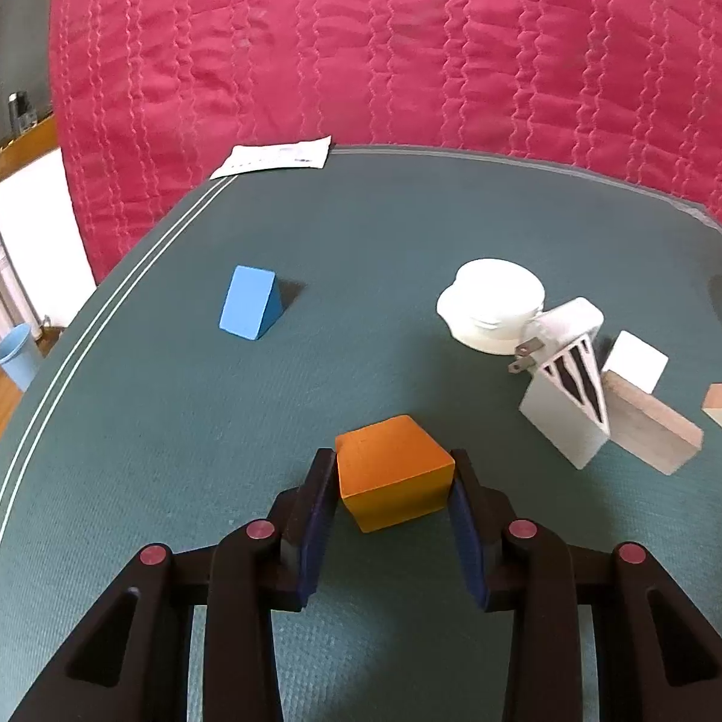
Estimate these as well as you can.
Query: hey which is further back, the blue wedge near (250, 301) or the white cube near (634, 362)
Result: The blue wedge
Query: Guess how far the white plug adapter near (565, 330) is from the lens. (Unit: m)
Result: 0.162 m
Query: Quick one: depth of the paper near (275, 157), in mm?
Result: 401 mm
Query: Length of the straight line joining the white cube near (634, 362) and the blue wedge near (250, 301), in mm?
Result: 205 mm
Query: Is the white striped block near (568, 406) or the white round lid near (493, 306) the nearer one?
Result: The white striped block
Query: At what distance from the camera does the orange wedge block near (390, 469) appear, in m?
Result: 0.101 m
